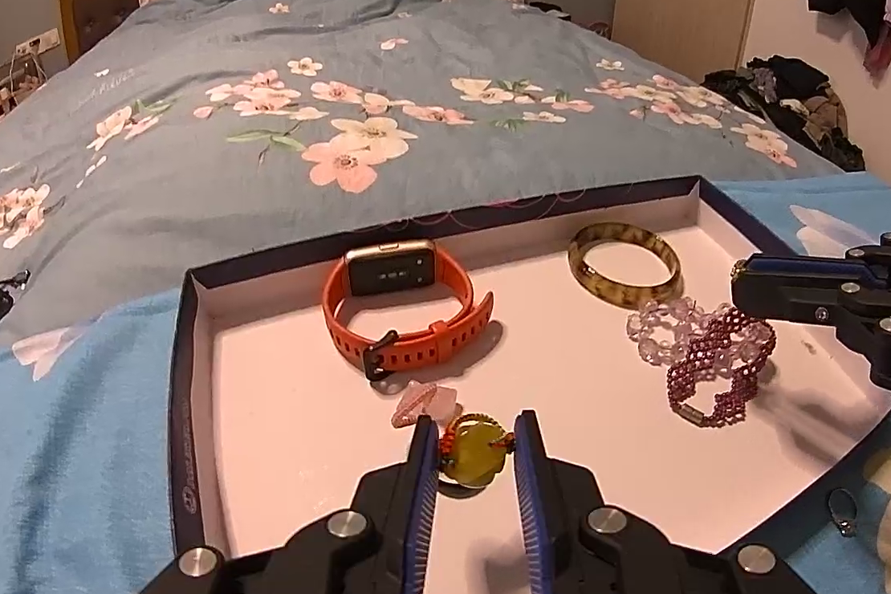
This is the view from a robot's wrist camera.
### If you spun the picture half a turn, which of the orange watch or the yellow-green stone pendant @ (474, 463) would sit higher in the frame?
The yellow-green stone pendant.

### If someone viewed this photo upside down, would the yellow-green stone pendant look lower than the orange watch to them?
No.

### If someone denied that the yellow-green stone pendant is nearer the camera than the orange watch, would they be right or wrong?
Wrong.

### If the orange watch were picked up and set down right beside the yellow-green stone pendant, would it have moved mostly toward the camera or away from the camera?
Toward the camera.

